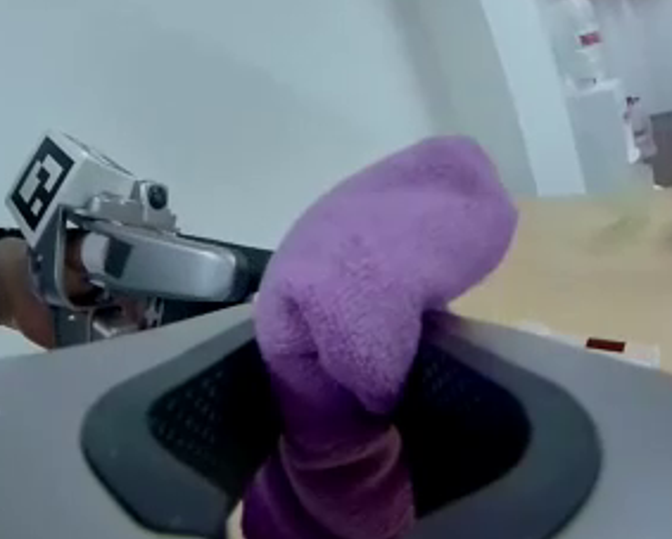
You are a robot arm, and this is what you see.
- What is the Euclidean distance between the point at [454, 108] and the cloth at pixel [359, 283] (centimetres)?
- approximately 133.4 centimeters
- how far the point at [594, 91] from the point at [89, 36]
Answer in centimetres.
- approximately 202.5 centimeters
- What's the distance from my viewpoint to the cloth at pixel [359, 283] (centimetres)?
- approximately 8.4 centimeters
